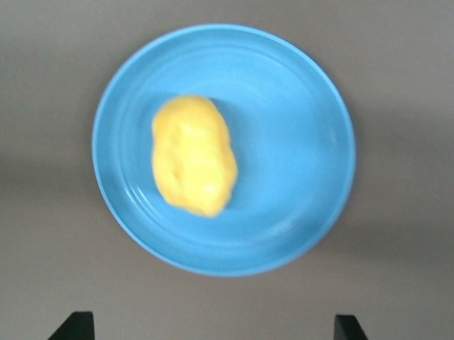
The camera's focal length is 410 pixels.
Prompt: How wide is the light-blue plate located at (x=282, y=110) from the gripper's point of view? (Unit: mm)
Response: 199

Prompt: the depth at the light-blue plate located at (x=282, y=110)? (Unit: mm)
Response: 312

